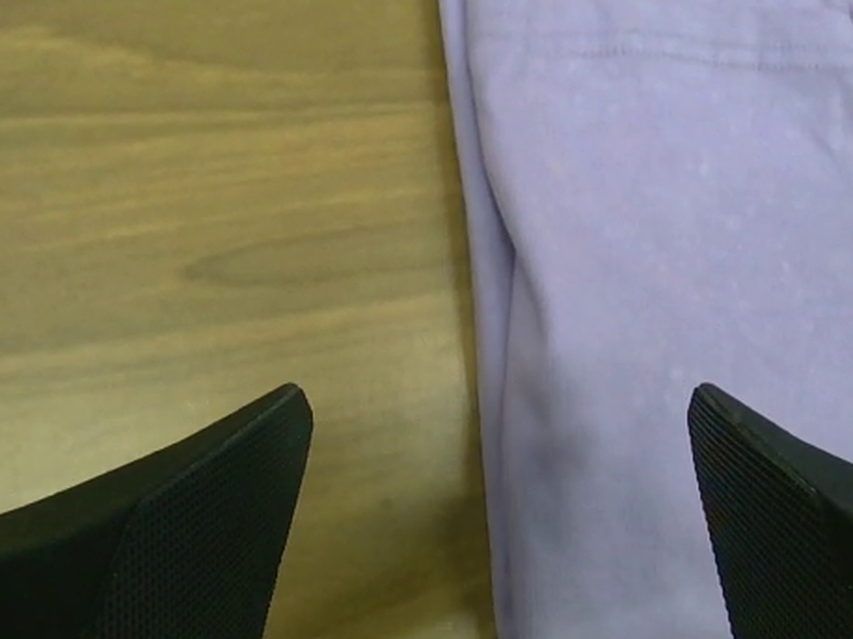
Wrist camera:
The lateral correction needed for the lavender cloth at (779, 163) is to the right.
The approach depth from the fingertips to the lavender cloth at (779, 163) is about 0.112 m.
